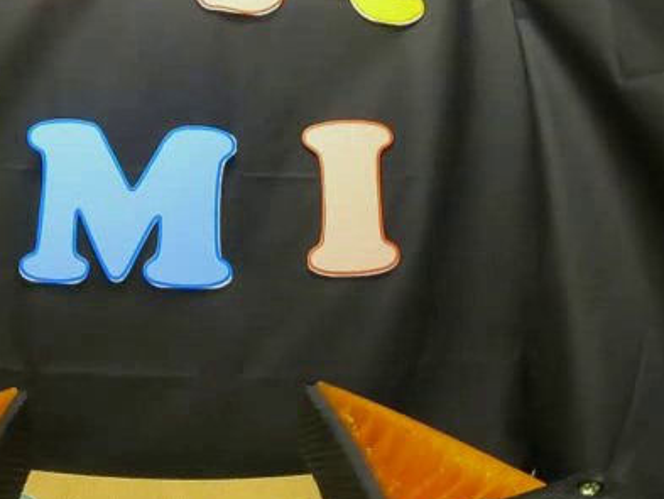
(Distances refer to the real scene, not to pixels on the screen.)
Going straight from the point at x=374, y=158 to the point at x=565, y=127 covers 0.374 metres.
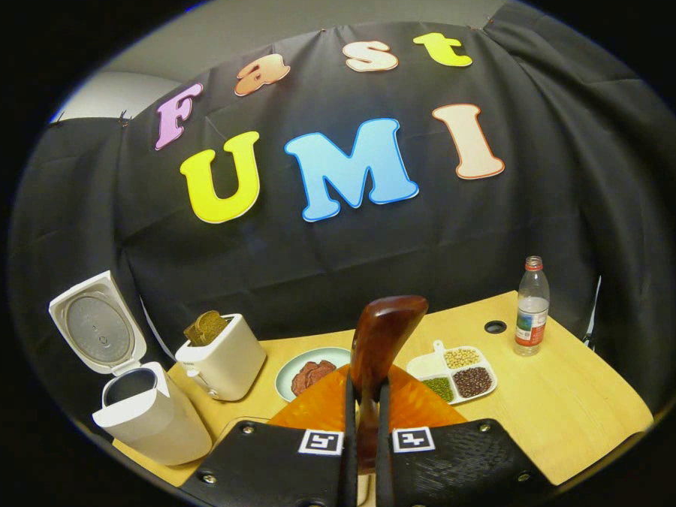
Going straight from the point at x=298, y=267 to the point at x=306, y=136 covers 0.460 metres.
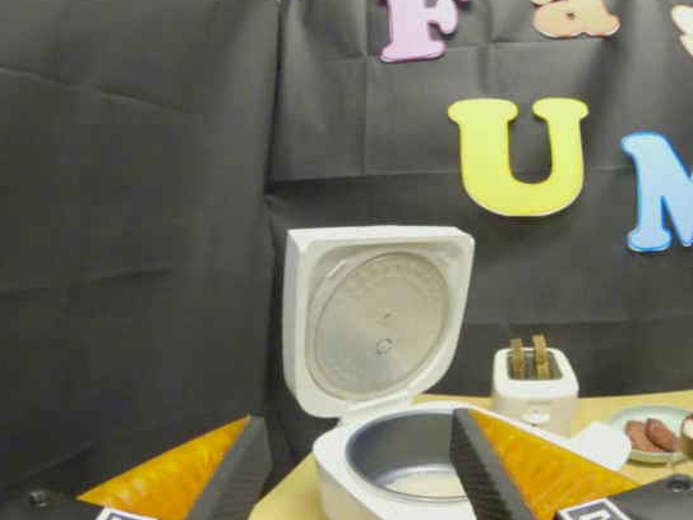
Going straight from the white chopstick holder at x=536, y=391 to the point at x=197, y=313 covers 0.749 metres.
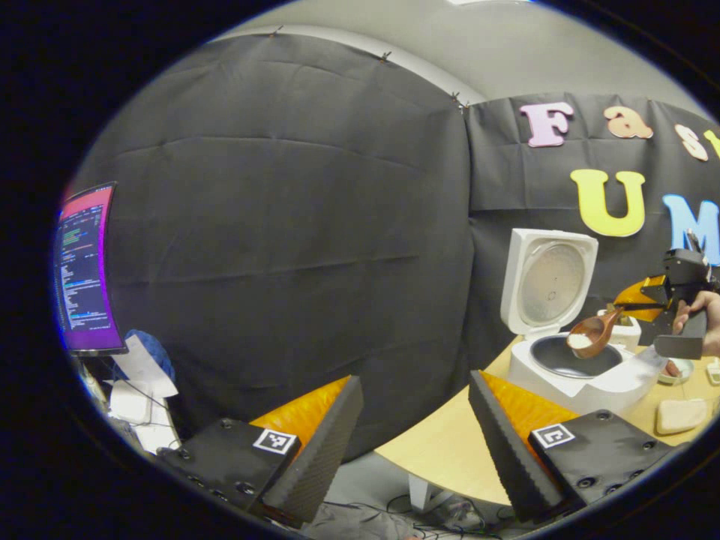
Going straight from the point at x=396, y=208 to the point at x=247, y=257 covers 0.553 metres.
